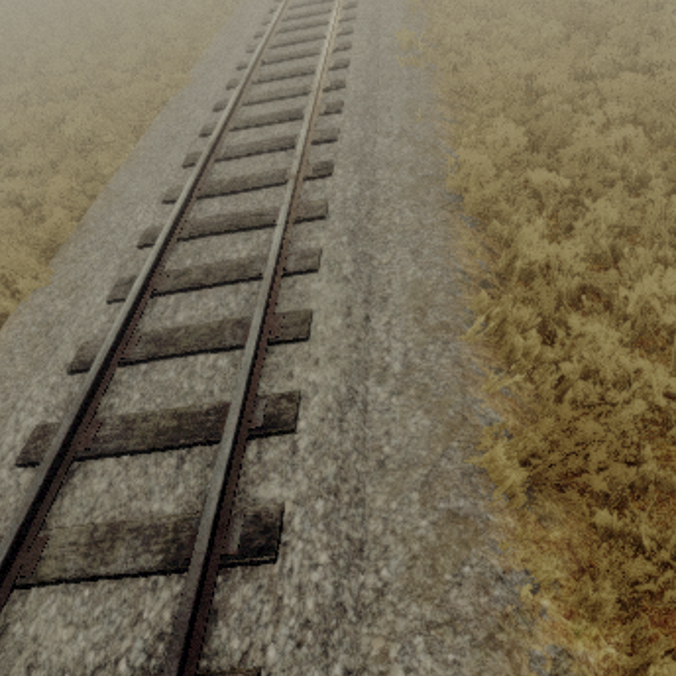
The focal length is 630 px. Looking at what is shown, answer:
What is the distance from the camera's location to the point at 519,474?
4.82m

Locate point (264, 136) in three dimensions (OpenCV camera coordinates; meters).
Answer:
(-1.19, -3.34, 10.04)

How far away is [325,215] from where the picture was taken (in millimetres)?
7730

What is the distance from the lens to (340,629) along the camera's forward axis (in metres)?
4.34

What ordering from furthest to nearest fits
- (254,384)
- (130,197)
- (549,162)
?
(130,197)
(549,162)
(254,384)

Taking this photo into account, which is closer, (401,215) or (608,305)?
(608,305)

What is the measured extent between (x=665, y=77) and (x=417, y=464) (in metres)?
8.59

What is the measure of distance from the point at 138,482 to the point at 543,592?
3215 mm

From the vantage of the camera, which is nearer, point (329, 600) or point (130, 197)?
point (329, 600)

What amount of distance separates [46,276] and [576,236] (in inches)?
266

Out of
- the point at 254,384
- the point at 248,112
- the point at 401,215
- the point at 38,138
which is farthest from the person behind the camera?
the point at 38,138

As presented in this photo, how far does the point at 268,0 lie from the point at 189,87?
599 centimetres

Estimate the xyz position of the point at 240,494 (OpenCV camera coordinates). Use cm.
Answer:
(-72, 114, 516)

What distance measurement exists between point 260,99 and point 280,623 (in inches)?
365

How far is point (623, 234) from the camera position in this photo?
7.26 meters

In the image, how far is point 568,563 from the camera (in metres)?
4.68

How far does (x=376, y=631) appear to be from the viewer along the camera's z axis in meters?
4.33

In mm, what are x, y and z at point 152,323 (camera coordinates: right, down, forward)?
(-1977, -222, 7035)

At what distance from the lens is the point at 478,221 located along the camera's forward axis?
25.5ft

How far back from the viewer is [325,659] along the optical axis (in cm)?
421

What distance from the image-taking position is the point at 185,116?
39.0 feet

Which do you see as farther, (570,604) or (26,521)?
(26,521)

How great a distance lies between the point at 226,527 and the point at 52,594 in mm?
1292
